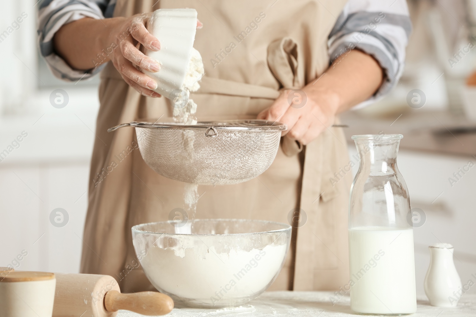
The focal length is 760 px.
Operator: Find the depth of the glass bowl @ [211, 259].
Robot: roughly 1027 mm
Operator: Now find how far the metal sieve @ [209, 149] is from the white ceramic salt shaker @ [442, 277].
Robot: roughly 377 mm
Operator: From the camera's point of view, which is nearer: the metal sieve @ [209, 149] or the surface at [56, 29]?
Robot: the metal sieve @ [209, 149]
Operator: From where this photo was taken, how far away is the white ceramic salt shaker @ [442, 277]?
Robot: roughly 1064 mm
